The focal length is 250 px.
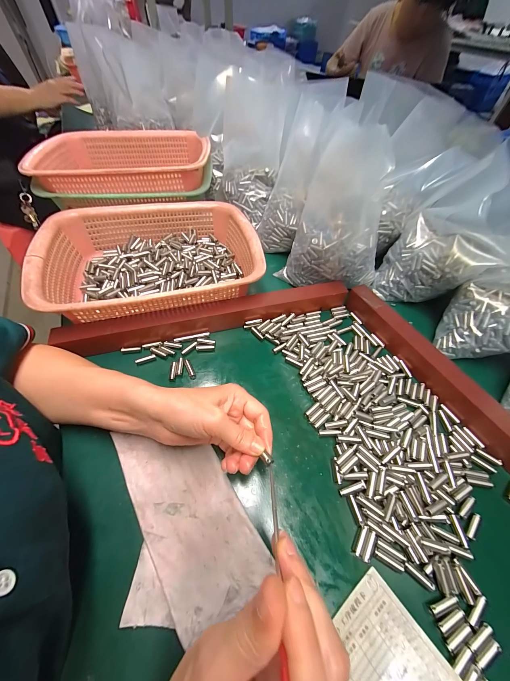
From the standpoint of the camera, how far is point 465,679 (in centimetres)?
17.6

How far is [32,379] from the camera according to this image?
24.1 centimetres

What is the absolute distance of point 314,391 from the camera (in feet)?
1.005

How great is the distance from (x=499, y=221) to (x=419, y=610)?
0.388m

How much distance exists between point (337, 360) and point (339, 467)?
0.125 metres

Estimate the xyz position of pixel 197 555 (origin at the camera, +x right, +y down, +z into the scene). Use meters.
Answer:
(-0.050, 0.187, 0.214)

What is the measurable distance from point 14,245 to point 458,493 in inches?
59.52

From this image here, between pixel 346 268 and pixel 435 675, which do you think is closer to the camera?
pixel 435 675

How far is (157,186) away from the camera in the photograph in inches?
16.22

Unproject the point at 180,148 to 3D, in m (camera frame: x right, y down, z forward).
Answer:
(-0.158, -0.408, 0.525)

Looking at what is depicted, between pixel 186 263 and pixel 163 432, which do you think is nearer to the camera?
pixel 163 432

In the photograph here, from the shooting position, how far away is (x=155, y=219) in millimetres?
419

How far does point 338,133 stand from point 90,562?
19.49 inches

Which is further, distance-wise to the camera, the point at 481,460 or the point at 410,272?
the point at 410,272

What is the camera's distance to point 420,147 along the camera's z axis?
0.364 m

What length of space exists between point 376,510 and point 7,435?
29.9 centimetres

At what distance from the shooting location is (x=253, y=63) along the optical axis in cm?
48.0

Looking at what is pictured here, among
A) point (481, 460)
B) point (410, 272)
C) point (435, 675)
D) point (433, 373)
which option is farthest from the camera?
point (410, 272)

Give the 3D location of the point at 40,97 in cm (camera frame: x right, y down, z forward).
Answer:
(-65.7, -74.1, 75.4)

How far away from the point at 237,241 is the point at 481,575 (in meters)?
0.486

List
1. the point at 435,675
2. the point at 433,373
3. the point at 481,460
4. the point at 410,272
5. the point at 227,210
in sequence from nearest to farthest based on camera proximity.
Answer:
the point at 435,675 → the point at 481,460 → the point at 433,373 → the point at 410,272 → the point at 227,210

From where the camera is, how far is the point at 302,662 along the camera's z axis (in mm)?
91

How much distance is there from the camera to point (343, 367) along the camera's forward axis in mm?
312
